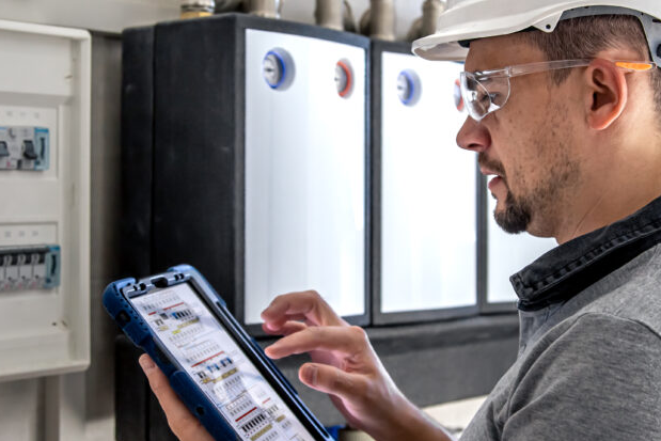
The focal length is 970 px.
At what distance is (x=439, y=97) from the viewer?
1.50 m

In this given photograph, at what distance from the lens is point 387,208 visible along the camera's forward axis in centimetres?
142

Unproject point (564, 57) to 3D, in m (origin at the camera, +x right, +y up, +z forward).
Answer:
(0.20, 0.14, 0.82)

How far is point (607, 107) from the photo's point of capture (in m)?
0.80

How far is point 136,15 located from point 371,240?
1.48 ft

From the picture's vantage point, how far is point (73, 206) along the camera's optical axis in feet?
4.09

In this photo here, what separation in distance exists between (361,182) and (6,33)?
0.51 metres

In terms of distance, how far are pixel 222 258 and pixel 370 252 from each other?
0.25m

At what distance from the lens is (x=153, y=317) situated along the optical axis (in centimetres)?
92

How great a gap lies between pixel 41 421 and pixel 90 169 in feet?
1.14

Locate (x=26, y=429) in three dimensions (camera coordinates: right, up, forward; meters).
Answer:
(-0.41, -0.28, 1.31)

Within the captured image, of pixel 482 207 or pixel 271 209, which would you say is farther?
pixel 482 207

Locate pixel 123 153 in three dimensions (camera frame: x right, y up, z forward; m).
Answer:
(-0.28, 0.09, 1.36)

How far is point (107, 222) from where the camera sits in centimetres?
138

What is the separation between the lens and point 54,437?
131 centimetres

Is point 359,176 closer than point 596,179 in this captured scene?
No

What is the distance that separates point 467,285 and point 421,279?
0.34 ft

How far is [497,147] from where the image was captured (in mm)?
883

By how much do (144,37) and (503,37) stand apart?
600 millimetres

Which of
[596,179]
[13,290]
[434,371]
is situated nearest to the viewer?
[596,179]

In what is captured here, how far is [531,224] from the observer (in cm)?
87

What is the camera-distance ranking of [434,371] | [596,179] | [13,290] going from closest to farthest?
[596,179], [13,290], [434,371]

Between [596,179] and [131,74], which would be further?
[131,74]
